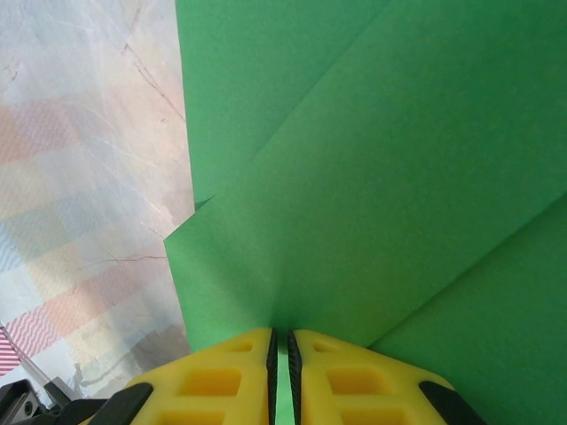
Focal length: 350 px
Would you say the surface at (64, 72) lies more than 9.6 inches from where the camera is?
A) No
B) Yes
A
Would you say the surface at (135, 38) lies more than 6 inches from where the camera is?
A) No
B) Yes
A
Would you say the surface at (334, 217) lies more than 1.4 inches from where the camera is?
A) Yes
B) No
A
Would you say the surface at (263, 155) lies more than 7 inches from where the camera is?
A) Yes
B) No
B
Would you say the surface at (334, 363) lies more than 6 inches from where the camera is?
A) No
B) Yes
A
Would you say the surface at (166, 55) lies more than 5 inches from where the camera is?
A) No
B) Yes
A
